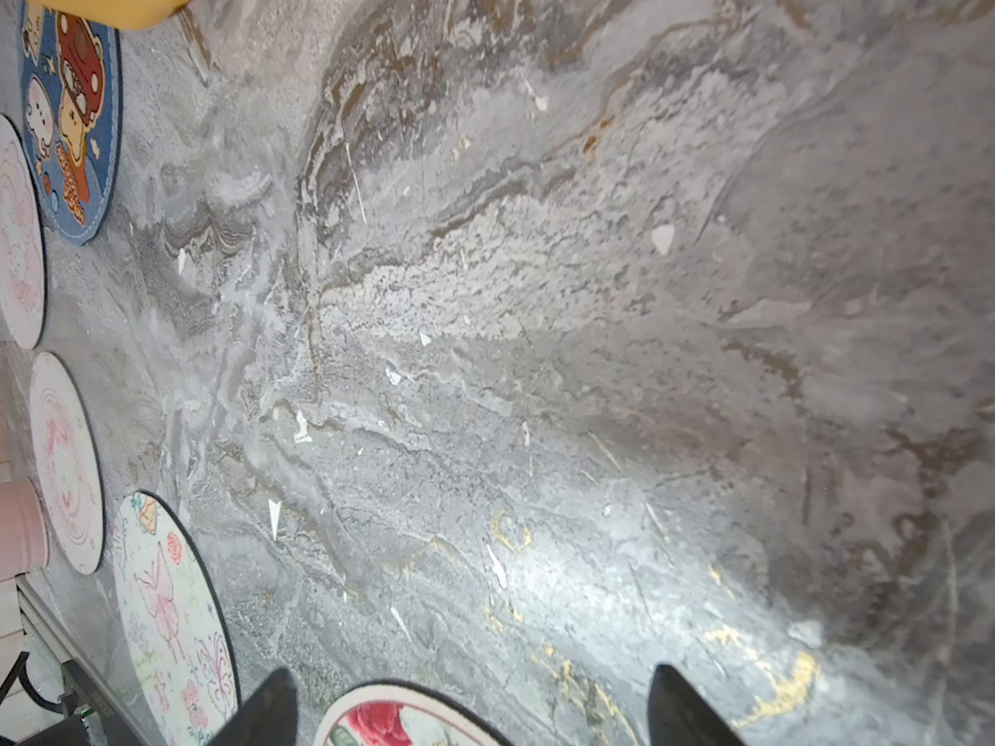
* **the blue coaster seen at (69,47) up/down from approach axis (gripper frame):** 14.1 cm up.
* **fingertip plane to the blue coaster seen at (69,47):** 30.7 cm.
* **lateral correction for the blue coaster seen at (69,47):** Left.
